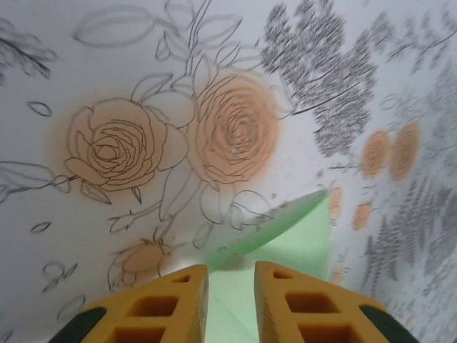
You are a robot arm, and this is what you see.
What side-to-side motion aligns the claw with the pale green paper plane at [300, 229]? Reply in plain English. -> Lining my fingers up with the pale green paper plane at [300, 229] takes a sideways move of 0.035m right.
Quick check: fingertips to the pale green paper plane at [300, 229], along the approach axis, how far? Reply in plain English. -> The gripper's remaining advance to be level with the pale green paper plane at [300, 229] is 0.045m.
